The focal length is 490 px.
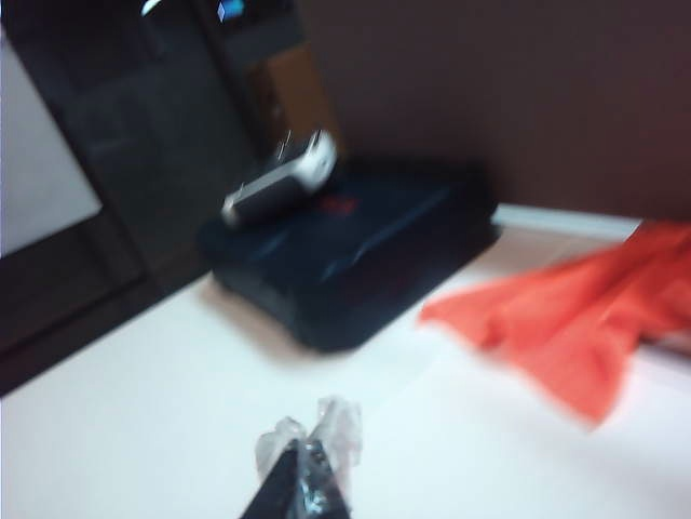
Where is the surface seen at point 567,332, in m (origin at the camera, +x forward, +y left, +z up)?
(0.394, -0.172, -0.059)

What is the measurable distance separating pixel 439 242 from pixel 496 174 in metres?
0.113

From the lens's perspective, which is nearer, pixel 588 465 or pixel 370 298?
pixel 588 465

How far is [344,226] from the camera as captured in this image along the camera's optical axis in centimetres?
52.5

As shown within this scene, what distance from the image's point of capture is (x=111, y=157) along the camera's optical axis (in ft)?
7.192

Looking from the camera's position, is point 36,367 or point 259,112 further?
point 259,112

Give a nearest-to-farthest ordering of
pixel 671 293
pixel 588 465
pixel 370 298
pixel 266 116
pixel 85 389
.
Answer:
pixel 588 465 < pixel 671 293 < pixel 370 298 < pixel 85 389 < pixel 266 116

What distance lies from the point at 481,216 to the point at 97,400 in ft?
1.629

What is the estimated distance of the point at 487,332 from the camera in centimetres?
41.4

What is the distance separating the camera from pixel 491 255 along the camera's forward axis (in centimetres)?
54.7

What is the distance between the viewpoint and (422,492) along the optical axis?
0.325m

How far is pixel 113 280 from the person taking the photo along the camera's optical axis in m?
2.227

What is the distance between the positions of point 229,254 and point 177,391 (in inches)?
6.32

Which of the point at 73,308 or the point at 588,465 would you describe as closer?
the point at 588,465

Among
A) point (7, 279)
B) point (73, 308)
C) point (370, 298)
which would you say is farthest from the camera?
point (73, 308)

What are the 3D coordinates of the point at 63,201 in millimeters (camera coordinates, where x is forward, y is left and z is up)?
(1952, 1141, 222)

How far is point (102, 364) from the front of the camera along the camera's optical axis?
2.188 ft

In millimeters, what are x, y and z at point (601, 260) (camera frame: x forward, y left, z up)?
(415, -210, -2)

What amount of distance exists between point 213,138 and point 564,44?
2.317 metres

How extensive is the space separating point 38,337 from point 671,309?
2284 millimetres

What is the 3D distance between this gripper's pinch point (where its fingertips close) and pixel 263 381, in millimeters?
418

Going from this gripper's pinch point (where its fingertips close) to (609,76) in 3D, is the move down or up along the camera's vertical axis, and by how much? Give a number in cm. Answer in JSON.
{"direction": "up", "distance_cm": 18.7}

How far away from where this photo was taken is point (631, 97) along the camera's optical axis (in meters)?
0.403

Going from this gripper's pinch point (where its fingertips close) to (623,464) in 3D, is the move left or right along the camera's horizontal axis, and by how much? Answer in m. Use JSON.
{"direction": "right", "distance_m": 0.171}

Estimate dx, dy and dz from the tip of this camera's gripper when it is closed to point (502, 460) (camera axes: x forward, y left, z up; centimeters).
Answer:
(22.9, -10.8, -9.6)

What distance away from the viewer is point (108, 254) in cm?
220.8

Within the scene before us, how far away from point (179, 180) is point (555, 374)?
2323 mm
